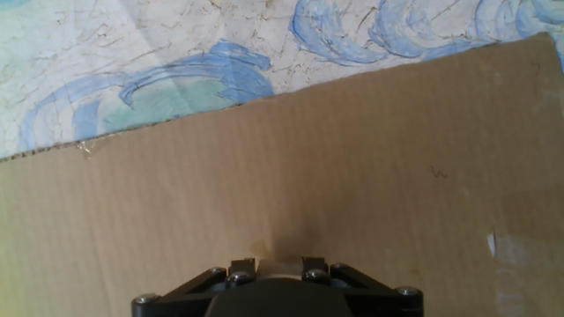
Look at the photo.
Estimate how far from the lens the spot at pixel (55, 70) is. [cm] Use a full sentence.
By my estimate, the spot at pixel (55, 70) is 29.0 cm from the camera.
Estimate how far from the lens the spot at pixel (508, 239) is. [cm] Use a full sentence.
By my estimate, the spot at pixel (508, 239) is 28.3 cm from the camera.
Estimate how far from the lens the spot at pixel (80, 195) is. [cm] Use a full sentence.
By my estimate, the spot at pixel (80, 195) is 28.4 cm from the camera.
